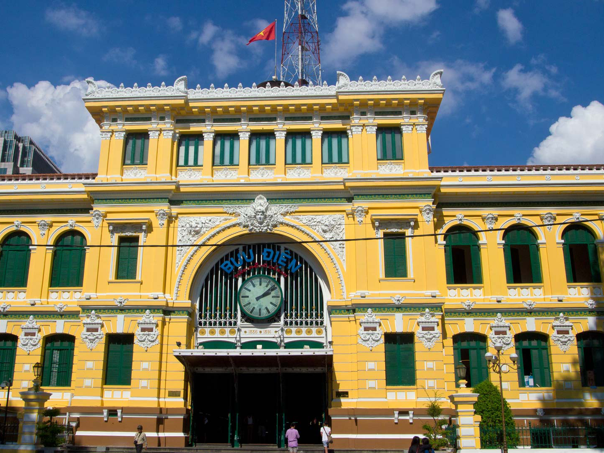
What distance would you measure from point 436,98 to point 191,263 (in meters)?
14.6

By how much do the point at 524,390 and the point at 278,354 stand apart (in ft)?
39.2

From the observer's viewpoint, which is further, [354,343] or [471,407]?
[354,343]

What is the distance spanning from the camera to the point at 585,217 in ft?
110

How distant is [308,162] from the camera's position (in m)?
33.5

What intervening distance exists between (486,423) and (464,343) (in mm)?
5616

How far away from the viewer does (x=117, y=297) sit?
31.0m

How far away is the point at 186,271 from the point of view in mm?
31762

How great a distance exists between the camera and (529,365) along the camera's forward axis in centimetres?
3195

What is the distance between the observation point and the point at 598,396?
31261 mm

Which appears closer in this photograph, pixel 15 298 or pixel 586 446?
pixel 586 446

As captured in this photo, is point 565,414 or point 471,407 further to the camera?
point 565,414

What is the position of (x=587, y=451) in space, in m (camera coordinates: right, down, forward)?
(10.64, 8.40, 24.92)

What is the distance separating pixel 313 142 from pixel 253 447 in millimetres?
14971

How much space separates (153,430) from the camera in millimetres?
29146

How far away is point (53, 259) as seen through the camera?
112 ft

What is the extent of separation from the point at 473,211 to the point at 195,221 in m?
14.0

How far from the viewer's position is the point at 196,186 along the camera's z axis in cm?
3252

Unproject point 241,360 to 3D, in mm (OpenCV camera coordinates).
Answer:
(-2800, 6166, 30462)

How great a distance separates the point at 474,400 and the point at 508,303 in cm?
855

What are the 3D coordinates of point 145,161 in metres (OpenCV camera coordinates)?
(-7.96, -3.33, 33.52)
